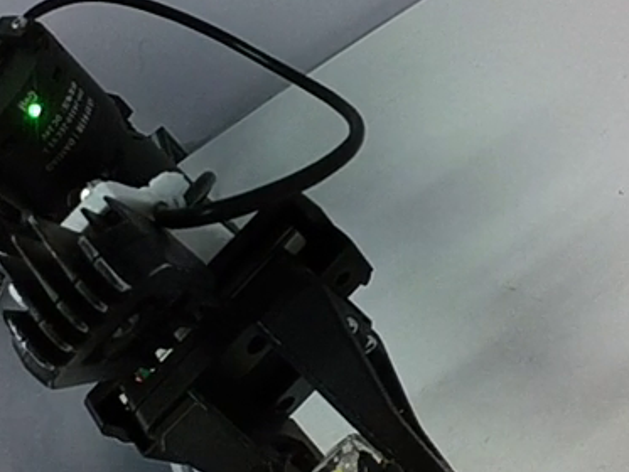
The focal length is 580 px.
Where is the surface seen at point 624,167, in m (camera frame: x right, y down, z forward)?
(0.251, -0.052, 0.422)

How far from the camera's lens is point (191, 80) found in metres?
0.620

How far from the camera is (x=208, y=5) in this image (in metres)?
0.564

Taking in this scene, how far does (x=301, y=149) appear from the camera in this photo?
23.14 inches

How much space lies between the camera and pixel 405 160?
522mm

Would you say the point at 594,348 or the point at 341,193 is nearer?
the point at 594,348

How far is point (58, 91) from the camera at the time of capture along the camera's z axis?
0.564 ft

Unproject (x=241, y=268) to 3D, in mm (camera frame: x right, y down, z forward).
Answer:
(-22, 10, 177)

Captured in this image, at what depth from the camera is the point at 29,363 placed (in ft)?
0.325

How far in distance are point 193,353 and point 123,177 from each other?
0.251ft

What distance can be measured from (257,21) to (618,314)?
46.1 centimetres

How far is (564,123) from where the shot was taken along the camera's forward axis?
46.6cm

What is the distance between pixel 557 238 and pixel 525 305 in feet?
0.197

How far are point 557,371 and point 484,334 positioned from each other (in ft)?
0.202

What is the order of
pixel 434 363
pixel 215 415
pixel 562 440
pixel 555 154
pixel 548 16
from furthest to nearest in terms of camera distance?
pixel 548 16 → pixel 555 154 → pixel 434 363 → pixel 562 440 → pixel 215 415

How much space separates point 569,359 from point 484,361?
0.201ft

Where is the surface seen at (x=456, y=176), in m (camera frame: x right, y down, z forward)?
(0.123, -0.051, 0.491)

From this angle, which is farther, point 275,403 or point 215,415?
point 275,403

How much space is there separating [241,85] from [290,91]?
5.9cm

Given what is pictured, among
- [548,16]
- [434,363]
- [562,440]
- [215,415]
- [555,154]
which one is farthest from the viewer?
[548,16]

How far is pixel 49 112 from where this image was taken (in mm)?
171

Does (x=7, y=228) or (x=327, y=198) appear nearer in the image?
(x=7, y=228)

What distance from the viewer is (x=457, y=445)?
1.248 ft
